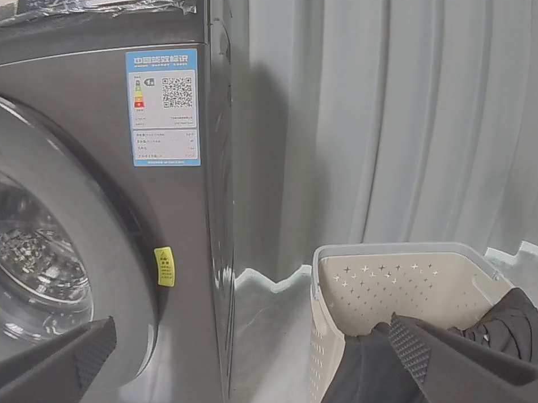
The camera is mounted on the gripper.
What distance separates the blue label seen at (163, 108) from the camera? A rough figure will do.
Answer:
About 26 cm
